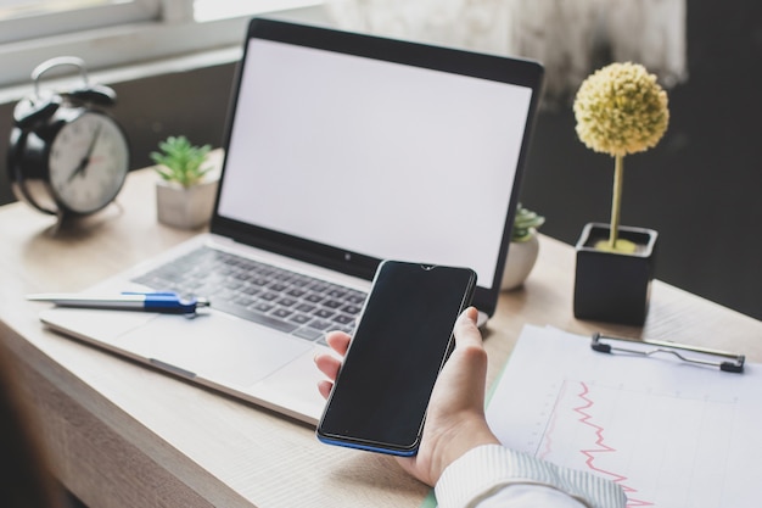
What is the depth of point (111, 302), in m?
0.958
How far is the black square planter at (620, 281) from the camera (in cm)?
94.3
